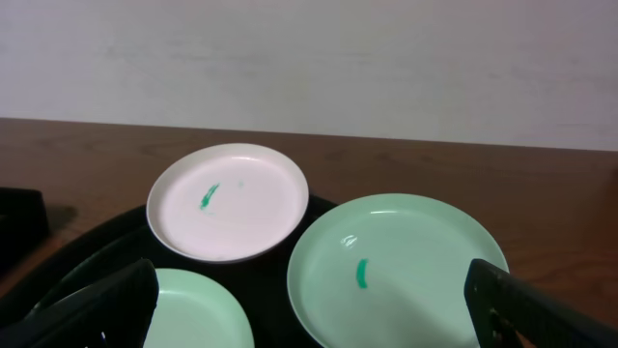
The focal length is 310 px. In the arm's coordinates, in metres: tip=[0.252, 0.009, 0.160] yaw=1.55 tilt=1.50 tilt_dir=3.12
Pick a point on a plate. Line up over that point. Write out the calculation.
Plate: at (226, 207)
Where the gripper would land: below the picture
Gap right in the picture ≈ -0.095 m
Gap up in the picture ≈ 0.236 m
Picture right, in the arm's axes = (cos(yaw), sin(yaw)) = (cos(1.55), sin(1.55)) = (0.021, 1.000)
Picture up, in the arm's axes = (-sin(yaw), cos(yaw)) = (-1.000, 0.021)
Move = gap right · picture right + gap up · picture up = -0.095 · (0.021, 1.000) + 0.236 · (-1.000, 0.021) = (-0.238, -0.090) m
New position = tip + move = (0.252, 0.009) + (-0.238, -0.090) = (0.014, -0.081) m
Distance to move = √((-0.238)² + (-0.090)²) = 0.254 m
Lined up before moving (within 0.02 m)? 0.254 ≥ 0.02, so no
